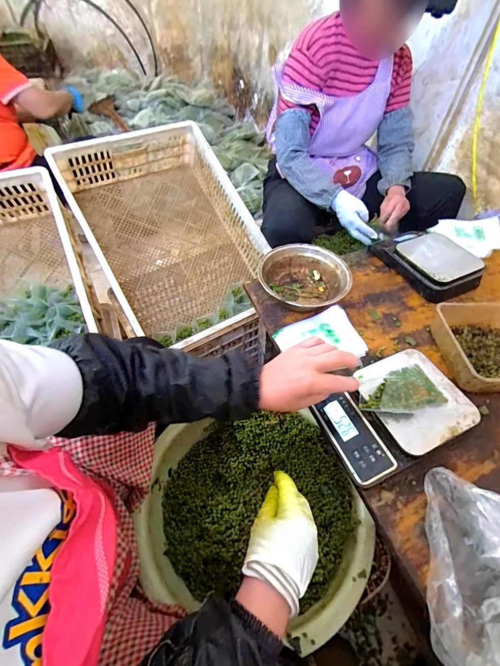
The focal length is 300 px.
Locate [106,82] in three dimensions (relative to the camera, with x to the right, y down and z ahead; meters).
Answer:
(-0.967, -1.689, 2.028)

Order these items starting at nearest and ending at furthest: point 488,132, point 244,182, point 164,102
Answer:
point 488,132
point 244,182
point 164,102

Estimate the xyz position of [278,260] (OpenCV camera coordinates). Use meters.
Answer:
(0.063, -0.162, 0.673)

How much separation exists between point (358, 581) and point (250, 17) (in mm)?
2457

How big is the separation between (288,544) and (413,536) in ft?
0.612

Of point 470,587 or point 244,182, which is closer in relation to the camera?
point 470,587

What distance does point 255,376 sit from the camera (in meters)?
0.387

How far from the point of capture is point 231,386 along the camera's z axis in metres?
0.375

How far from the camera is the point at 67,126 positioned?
1357 millimetres

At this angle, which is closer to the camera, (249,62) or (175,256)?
(175,256)

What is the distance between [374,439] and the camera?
1.441 feet

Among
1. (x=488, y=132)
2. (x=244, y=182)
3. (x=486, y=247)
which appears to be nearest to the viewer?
(x=486, y=247)

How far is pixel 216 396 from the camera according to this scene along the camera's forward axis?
1.224 feet

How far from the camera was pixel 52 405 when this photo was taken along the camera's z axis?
0.279m

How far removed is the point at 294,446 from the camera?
56.4cm

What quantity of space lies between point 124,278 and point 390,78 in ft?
3.164

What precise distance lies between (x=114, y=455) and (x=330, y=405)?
35.2cm

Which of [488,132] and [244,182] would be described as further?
[244,182]

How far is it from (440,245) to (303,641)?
760 millimetres

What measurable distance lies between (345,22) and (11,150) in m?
1.120

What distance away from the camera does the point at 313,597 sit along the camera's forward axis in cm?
45.3

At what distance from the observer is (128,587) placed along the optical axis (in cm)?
39.2

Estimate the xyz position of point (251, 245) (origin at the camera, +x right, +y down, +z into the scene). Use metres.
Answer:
(0.004, -0.279, 0.957)
